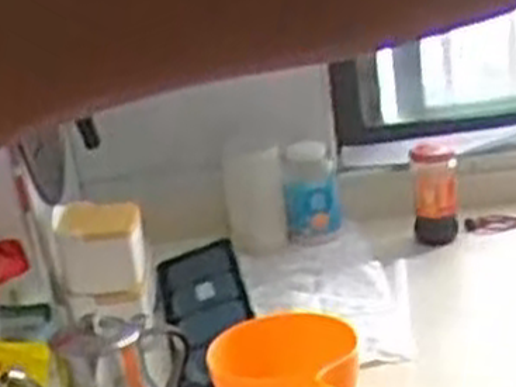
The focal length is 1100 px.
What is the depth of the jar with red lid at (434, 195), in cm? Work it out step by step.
Endpoints: (432, 142), (437, 247)
Real size ≈ 15.4 cm
Size in the image = √((437 − 432)² + (247 − 142)²) = 105 px
Depth = focal length × real size / size in the image = 1100 × 15.4 / 105 = 161.3 cm
